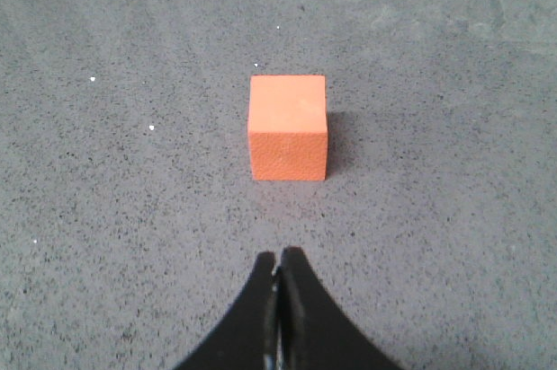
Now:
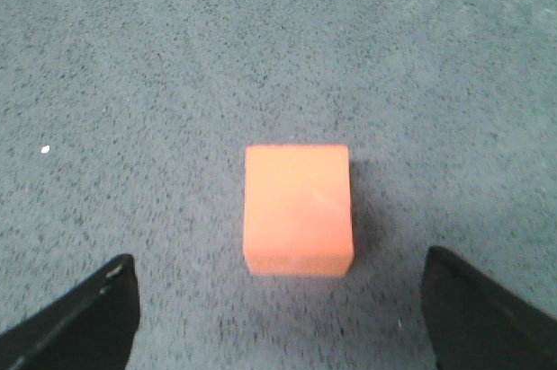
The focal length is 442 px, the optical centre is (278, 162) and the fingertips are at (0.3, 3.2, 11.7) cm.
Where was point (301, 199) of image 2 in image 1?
[290, 103]
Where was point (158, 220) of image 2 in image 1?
[182, 148]
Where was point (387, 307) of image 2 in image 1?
[358, 200]
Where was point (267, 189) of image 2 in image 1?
[265, 98]
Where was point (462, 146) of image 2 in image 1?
[416, 103]
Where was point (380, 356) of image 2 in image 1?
[352, 230]
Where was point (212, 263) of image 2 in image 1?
[223, 174]
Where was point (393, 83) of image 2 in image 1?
[363, 66]
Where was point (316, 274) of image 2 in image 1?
[303, 179]
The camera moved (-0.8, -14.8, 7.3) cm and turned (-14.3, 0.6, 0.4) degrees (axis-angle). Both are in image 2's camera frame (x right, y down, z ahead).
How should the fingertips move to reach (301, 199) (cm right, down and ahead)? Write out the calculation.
Same point in image 1: (290, 103)
Lens distortion: small
With the camera's turn undone = (290, 103) rotated by (14.3, -0.6, -0.4) degrees = (285, -16)
Parallax in y = -16 − 199 = -215 px
Pixels from centre = -16 − 162 = -178 px
Depth = (focal length × move down − pixels from centre × move ahead) / parallax = (442 × (-14.8) − (-178) × 7.3) / (-215) = (-6541.6 − (-1299.4)) / (-215) = -5242.2 / (-215) = 24.4 cm
Right of the camera = (x − centre x) × depth / focal length = (301 − 278) × 24.4 / 442 = 1.3 cm
Down from the camera = (y − centre y) × depth / focal length = (199 − 162) × 24.4 / 442 = 2.0 cm
From the fingertips = (right, down, depth) − fingertips = (1.3, 2.0, 24.4) − (0.3, 3.2, 11.7) = (1.0, -1.2, 12.7) cm
Between the fingers? no
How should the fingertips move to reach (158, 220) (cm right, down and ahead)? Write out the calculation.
Same point in image 1: (182, 148)
Lens distortion: small
With the camera's turn undone = (182, 148) rotated by (14.3, -0.6, -0.4) degrees = (173, 35)
Parallax in y = 35 − 220 = -185 px
Pixels from centre = 35 − 162 = -127 px
Depth = (focal length × move down − pixels from centre × move ahead) / parallax = (442 × (-14.8) − (-127) × 7.3) / (-185) = (-6541.6 − (-927.1)) / (-185) = -5614.5 / (-185) = 30.3 cm
Right of the camera = (x − centre x) × depth / focal length = (158 − 278) × 30.3 / 442 = -8.2 cm
Down from the camera = (y − centre y) × depth / focal length = (220 − 162) × 30.3 / 442 = 4.0 cm
From the fingertips = (right, down, depth) − fingertips = (-8.2, 4.0, 30.3) − (0.3, 3.2, 11.7) = (-8.5, 0.8, 18.6) cm
Between the fingers? no
